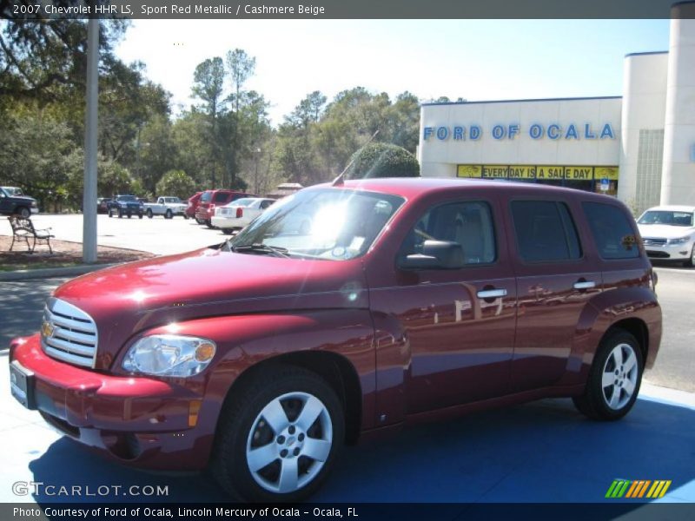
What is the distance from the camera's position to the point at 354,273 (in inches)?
166

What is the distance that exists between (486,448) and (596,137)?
3144 cm

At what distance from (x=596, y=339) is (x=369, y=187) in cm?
215

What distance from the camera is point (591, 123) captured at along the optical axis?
33.8 m

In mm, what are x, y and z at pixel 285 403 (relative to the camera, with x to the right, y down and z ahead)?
(-338, 779, 3875)

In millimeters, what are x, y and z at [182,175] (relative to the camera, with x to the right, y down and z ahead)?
(-14945, -7690, 64562)

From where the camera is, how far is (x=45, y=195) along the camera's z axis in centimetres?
5262

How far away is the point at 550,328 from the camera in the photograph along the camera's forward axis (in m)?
5.15

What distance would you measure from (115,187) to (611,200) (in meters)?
58.0

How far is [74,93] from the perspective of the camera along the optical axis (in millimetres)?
17641

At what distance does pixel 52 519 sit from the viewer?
3.77m

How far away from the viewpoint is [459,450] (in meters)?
4.98

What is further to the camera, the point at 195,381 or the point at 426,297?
the point at 426,297

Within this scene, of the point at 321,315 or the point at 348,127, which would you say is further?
the point at 348,127

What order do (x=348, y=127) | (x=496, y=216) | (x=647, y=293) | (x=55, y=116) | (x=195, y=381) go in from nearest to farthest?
(x=195, y=381), (x=496, y=216), (x=647, y=293), (x=55, y=116), (x=348, y=127)

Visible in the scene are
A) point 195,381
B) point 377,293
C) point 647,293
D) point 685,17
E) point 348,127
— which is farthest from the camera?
point 348,127

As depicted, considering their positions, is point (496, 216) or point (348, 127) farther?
point (348, 127)

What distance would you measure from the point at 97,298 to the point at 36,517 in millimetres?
1204

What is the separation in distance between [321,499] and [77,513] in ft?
4.37

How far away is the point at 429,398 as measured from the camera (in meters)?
4.46

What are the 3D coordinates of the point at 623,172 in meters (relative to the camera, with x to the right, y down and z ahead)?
(12.76, -4.08, 32.91)

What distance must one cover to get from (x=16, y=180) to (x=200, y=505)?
54.5 meters

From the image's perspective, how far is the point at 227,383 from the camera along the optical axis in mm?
3600
